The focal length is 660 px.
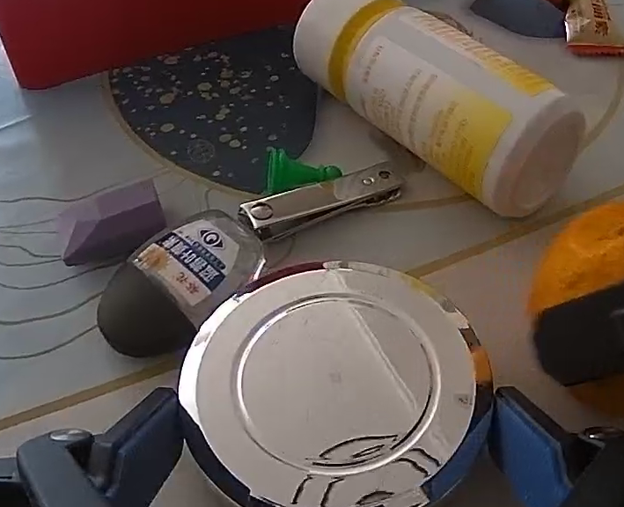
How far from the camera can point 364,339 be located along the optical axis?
0.154m

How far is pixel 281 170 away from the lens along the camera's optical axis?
22.1 centimetres

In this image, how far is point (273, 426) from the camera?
0.141 metres

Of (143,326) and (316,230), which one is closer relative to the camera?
(143,326)

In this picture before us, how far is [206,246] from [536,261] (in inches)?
4.13

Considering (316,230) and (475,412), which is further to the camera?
(316,230)

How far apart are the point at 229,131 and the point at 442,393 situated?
5.89 inches

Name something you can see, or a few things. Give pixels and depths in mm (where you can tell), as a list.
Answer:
- small dark bottle (167, 286): 189 mm
- nail clipper (321, 202): 217 mm
- red snack packet (585, 9): 272 mm
- round silver tin (334, 370): 150 mm
- purple block (110, 220): 209 mm
- orange (616, 264)

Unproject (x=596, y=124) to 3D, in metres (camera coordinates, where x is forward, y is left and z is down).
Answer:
(0.245, -0.115, -0.052)

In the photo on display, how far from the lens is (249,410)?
0.144 m

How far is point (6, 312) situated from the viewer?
0.676 feet

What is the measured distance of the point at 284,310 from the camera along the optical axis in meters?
0.160

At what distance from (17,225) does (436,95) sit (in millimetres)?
159

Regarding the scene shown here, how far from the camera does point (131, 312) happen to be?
187 mm

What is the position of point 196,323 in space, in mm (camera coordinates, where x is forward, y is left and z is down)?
(184, 33, 20)

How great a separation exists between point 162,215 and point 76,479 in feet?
0.441

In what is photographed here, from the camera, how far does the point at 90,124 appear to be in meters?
0.266

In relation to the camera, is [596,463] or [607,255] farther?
[607,255]
